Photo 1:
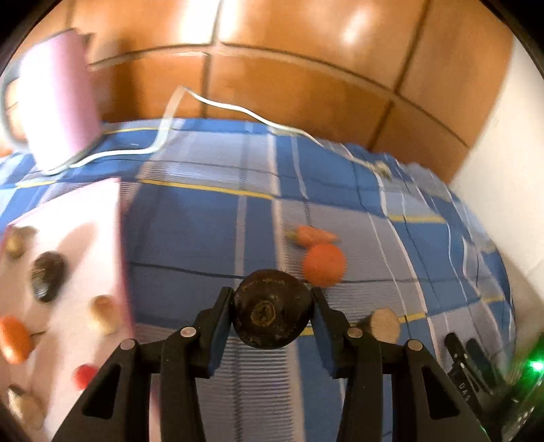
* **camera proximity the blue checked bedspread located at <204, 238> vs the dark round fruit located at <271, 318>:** The dark round fruit.
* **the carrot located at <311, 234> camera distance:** 8.1in.
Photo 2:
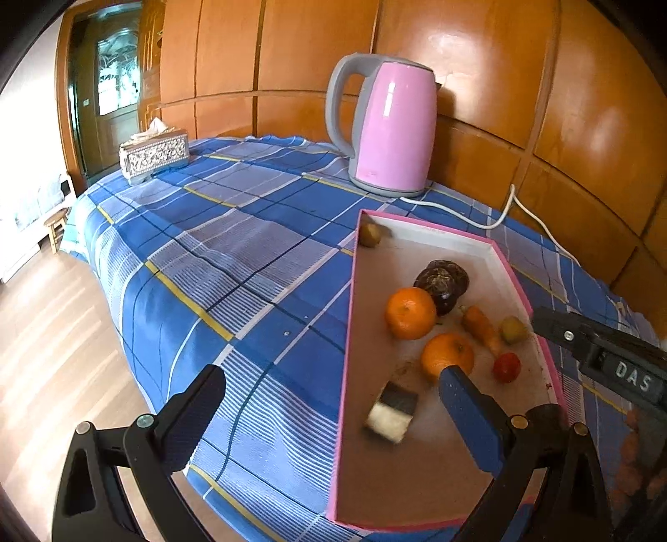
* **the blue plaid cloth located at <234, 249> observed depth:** 10.5in.
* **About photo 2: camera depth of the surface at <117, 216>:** 12.6in.
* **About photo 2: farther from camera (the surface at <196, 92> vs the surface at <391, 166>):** The surface at <196, 92>.
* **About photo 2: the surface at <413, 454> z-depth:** 5.3in.
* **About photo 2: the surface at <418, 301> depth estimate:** 7.2in.
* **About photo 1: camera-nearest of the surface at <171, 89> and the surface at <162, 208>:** The surface at <162, 208>.
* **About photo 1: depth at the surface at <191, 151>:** 10.8in.
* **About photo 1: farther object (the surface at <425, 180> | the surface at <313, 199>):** The surface at <425, 180>.
